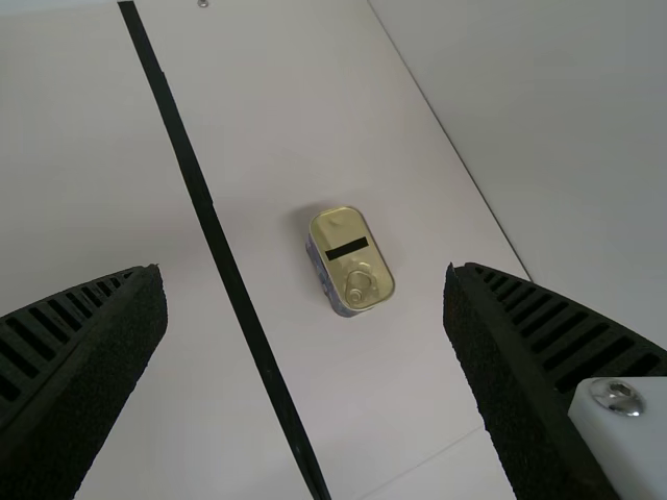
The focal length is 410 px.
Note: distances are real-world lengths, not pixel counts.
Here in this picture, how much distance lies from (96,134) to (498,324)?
1.515 feet

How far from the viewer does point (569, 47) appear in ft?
1.14

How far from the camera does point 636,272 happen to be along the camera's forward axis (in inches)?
14.09

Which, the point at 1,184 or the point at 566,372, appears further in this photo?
the point at 1,184

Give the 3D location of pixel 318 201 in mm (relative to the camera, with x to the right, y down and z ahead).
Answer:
(-17, -52, 451)

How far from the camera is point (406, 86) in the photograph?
0.54 meters

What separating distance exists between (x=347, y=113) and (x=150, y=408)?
0.38m

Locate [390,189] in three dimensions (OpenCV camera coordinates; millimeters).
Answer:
(65, -70, 476)

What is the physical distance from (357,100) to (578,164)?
0.863ft

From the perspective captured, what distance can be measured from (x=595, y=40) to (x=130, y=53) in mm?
471

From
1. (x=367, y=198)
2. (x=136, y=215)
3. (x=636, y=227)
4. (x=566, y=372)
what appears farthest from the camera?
(x=367, y=198)

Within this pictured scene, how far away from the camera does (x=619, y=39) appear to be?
1.021ft

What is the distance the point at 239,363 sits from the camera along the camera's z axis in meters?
0.38

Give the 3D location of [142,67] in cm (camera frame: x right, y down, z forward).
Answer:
(-22.0, -20.9, 46.5)

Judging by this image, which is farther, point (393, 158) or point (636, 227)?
point (393, 158)

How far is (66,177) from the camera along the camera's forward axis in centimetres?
40.2

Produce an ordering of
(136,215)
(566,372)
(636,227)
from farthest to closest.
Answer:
(136,215) → (636,227) → (566,372)

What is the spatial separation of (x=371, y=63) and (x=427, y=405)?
42.7 centimetres

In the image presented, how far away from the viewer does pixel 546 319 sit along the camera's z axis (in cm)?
8.6

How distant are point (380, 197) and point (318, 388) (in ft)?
0.72

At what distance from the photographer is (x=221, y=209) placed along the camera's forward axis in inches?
16.68

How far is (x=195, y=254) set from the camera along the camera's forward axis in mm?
401

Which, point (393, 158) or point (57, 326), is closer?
point (57, 326)
